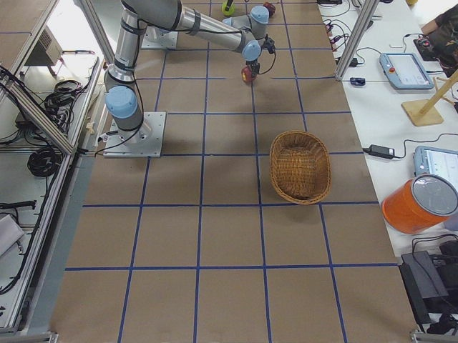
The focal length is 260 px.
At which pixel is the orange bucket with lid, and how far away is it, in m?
(424, 203), 0.918 m
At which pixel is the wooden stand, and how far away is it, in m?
(424, 112), 1.366 m
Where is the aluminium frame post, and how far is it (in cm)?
(367, 14), 110.0 cm
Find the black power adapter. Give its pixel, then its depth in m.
(373, 149), 1.264 m
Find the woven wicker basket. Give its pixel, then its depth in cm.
(300, 167), 112.4 cm
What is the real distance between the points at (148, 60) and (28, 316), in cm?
167.2
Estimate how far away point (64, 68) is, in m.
2.437
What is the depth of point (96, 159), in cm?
117.4
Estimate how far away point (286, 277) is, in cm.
92.9
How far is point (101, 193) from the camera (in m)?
1.089
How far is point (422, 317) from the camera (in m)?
0.863
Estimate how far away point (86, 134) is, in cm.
224.3
